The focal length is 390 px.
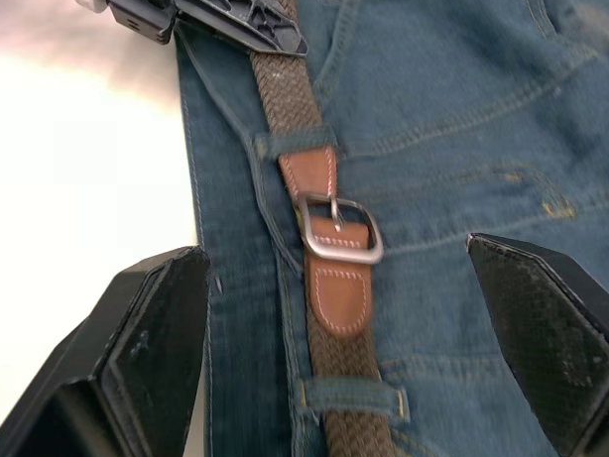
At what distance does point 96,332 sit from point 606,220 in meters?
0.232

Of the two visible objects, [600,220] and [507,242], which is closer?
[507,242]

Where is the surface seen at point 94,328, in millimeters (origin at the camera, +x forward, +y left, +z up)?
(62, 34, -16)

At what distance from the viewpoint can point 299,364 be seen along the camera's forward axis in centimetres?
14.9

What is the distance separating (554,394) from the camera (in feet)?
0.228

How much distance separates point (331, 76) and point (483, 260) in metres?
0.167

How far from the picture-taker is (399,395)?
0.486ft

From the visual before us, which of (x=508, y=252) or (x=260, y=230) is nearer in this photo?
(x=508, y=252)

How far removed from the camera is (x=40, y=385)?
0.182ft

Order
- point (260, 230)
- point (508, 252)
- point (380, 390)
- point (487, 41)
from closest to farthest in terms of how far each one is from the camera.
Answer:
point (508, 252) → point (380, 390) → point (260, 230) → point (487, 41)

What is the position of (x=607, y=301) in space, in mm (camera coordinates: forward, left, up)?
(63, -50, -12)

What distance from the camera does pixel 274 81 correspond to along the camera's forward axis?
206mm

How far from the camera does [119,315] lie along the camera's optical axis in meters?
0.064

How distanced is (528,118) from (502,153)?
2.9cm

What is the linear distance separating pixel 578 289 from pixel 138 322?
74mm

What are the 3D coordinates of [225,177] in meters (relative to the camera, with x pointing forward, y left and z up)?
(0.197, 0.040, 0.026)

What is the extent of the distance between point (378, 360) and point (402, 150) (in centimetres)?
11.4

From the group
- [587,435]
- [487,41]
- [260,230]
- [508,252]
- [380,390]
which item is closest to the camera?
[587,435]

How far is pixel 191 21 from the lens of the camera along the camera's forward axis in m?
0.201

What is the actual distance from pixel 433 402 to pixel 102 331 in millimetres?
136

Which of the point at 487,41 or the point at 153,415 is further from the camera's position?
the point at 487,41

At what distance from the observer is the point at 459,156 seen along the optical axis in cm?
21.5

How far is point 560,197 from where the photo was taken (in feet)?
0.659
